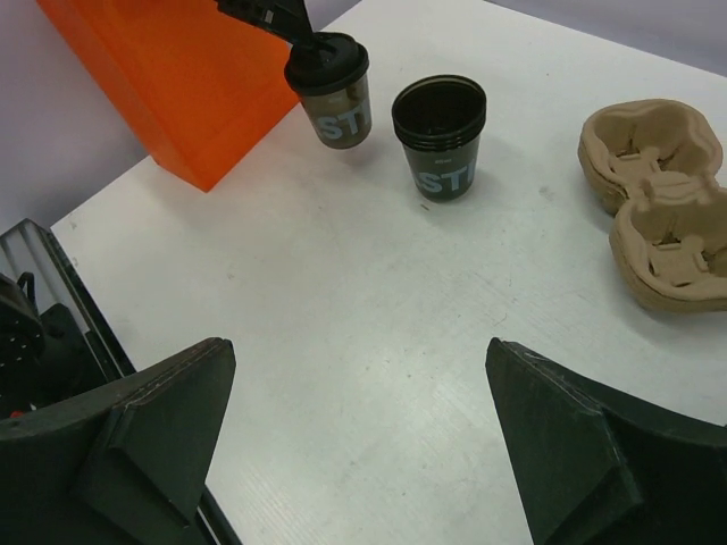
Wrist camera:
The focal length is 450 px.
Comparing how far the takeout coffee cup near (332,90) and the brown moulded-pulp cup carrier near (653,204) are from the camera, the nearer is the brown moulded-pulp cup carrier.
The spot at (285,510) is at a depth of 0.368 m.
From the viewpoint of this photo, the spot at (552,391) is 0.096 m away.
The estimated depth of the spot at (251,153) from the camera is 0.613 m.
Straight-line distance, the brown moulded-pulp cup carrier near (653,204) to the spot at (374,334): 0.269 m.
